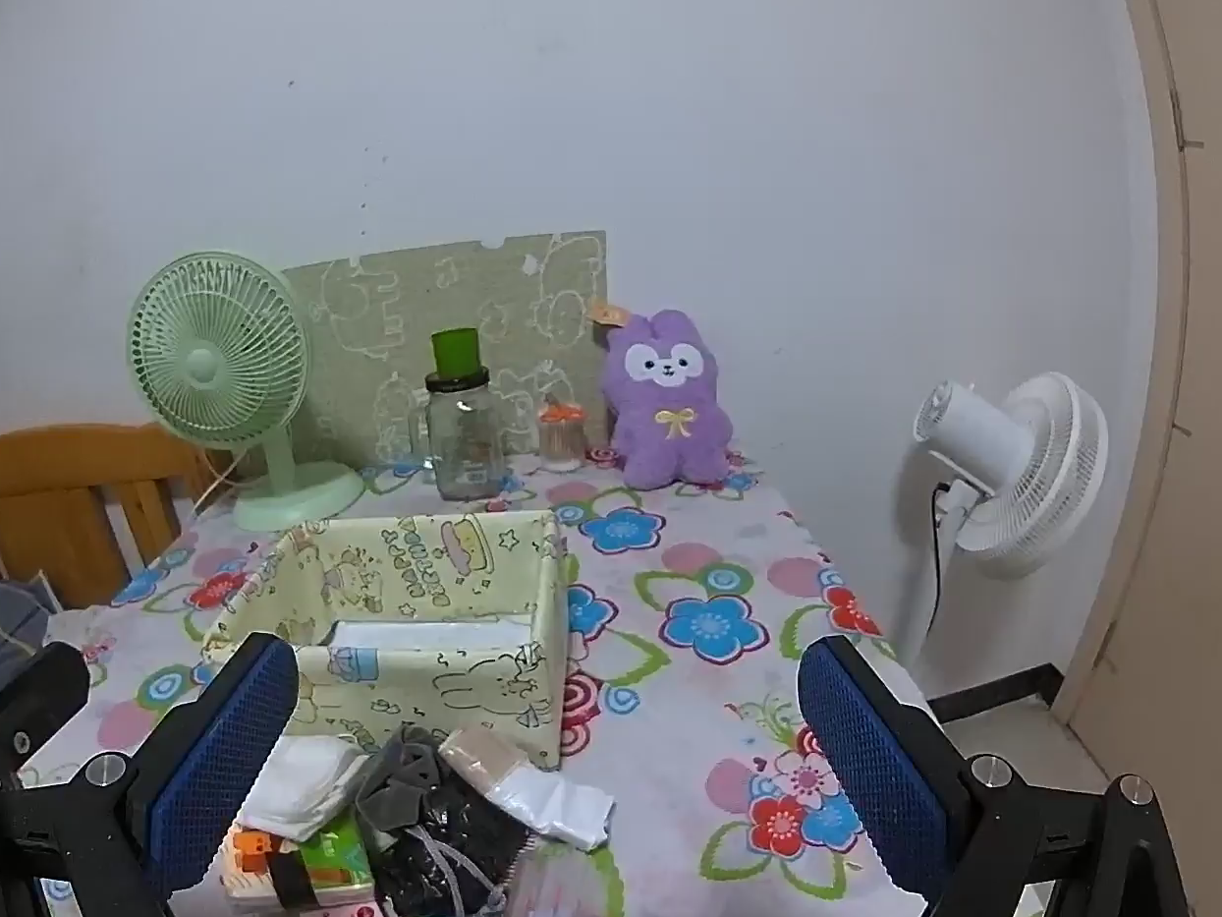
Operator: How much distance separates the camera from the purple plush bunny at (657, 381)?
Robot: 65.9 centimetres
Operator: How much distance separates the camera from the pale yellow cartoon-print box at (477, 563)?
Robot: 42.0 centimetres
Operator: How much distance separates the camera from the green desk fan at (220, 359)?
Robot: 52.6 centimetres
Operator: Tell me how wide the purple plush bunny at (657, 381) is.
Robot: 11.8 centimetres
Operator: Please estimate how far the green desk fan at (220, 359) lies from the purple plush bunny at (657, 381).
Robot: 46.2 centimetres
